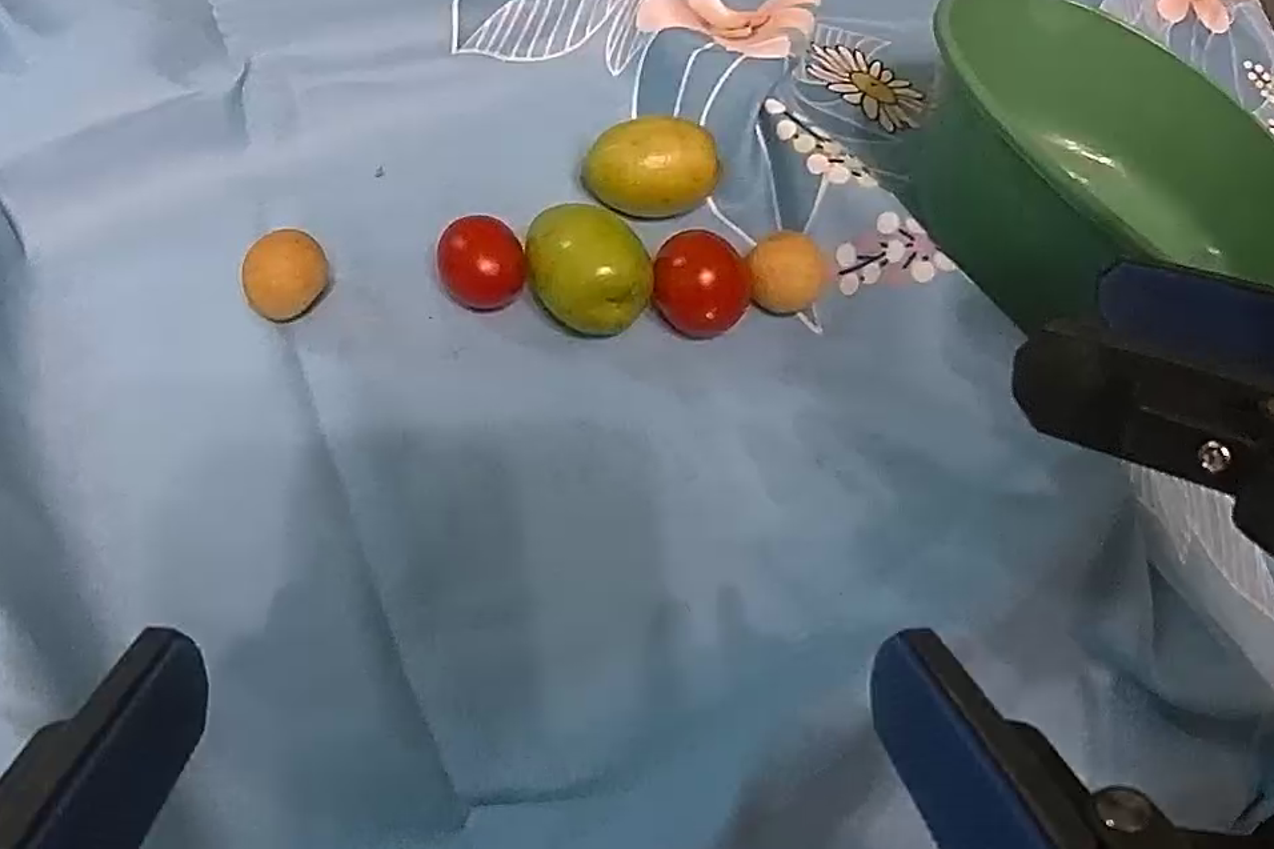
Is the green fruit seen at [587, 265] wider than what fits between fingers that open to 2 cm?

Yes

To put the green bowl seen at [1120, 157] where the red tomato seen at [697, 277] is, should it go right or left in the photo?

Left

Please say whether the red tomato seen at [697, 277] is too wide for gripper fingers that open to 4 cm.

No

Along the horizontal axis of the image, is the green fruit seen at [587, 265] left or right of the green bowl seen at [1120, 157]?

Left

